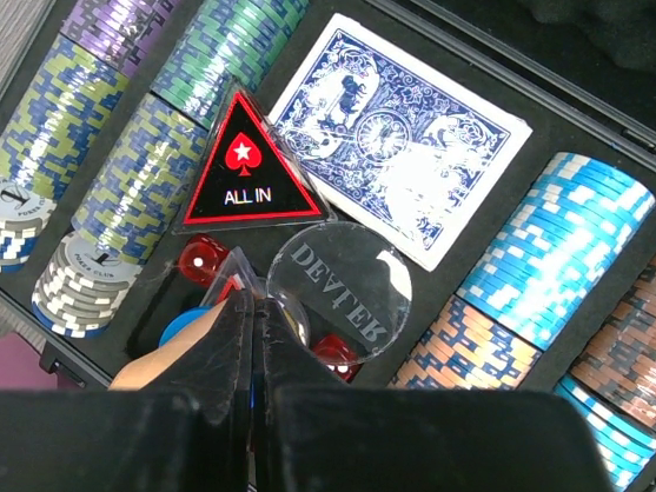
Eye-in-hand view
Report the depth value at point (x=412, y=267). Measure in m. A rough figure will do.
Approx. 0.21 metres
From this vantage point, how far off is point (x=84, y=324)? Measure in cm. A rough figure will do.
Approx. 21 centimetres
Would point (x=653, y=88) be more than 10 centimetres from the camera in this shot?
Yes
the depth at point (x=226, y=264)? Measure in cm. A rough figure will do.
Approx. 21 centimetres
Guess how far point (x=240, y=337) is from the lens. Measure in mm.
Approx. 106 millimetres
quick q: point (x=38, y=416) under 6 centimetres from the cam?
Yes
